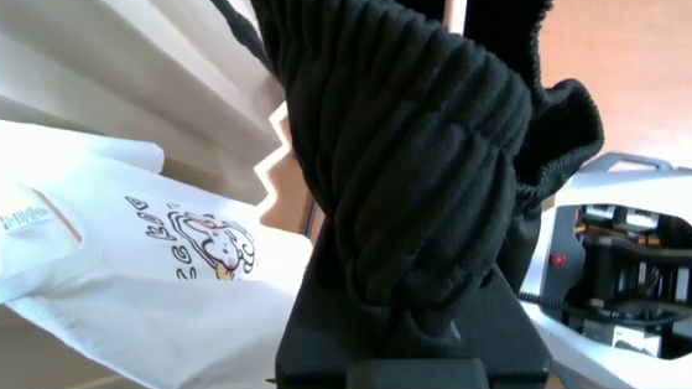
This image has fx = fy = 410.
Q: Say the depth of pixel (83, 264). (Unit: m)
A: 0.404
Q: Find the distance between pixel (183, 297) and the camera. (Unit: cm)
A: 45.7
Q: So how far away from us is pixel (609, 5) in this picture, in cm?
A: 128.5
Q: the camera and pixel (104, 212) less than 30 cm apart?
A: No
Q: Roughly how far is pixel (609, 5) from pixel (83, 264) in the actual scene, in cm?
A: 160.5
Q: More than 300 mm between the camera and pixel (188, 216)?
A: Yes
